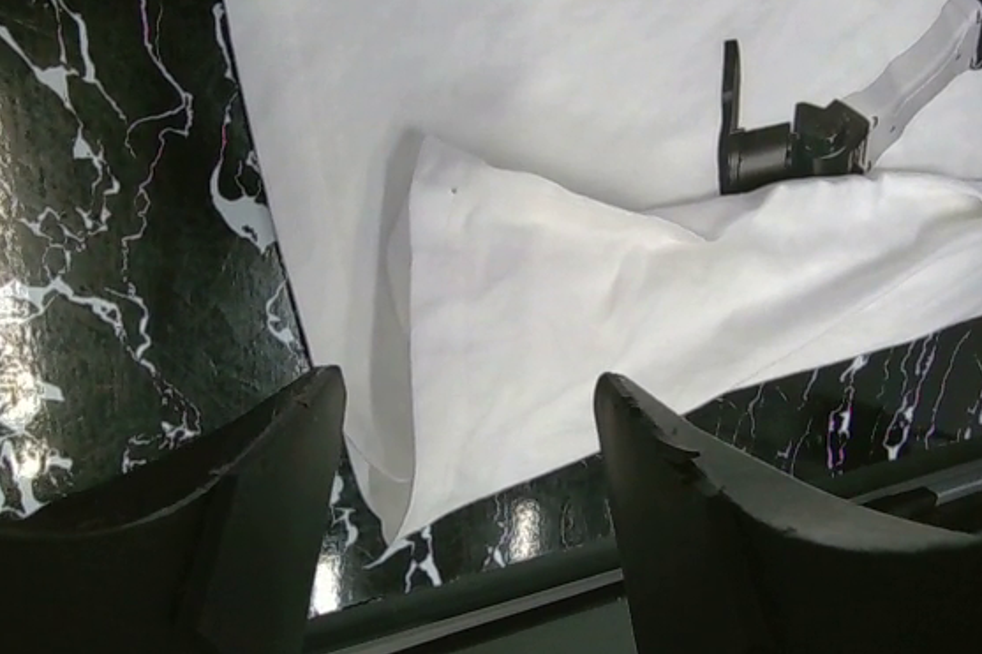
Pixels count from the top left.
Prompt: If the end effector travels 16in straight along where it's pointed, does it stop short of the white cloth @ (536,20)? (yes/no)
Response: no

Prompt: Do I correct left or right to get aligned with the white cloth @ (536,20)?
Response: Pretty sure it's right.

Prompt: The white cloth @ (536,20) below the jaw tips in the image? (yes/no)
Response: No.

